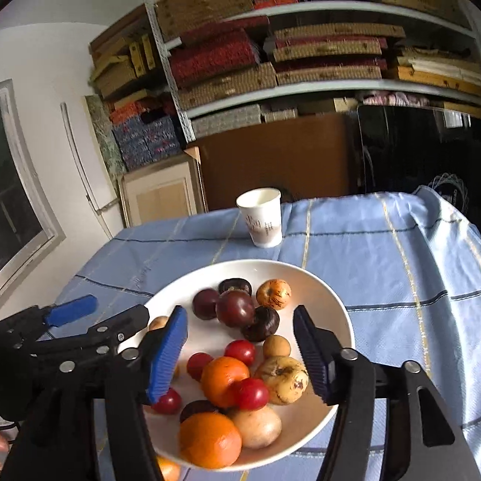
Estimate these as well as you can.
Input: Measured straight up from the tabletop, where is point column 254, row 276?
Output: ~2.3 cm.
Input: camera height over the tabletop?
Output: ~22.0 cm.
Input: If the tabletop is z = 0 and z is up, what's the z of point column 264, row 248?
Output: ~0.0 cm.
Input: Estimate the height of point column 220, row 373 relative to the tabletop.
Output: ~5.6 cm.
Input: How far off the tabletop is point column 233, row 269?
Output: ~3.1 cm.
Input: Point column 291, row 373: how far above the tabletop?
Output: ~4.7 cm.
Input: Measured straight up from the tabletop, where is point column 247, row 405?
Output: ~5.1 cm.
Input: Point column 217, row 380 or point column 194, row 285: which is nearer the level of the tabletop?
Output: Point column 194, row 285.
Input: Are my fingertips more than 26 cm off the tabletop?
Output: No.
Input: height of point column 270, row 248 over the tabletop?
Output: ~0.0 cm.
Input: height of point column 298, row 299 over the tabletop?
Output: ~1.5 cm.
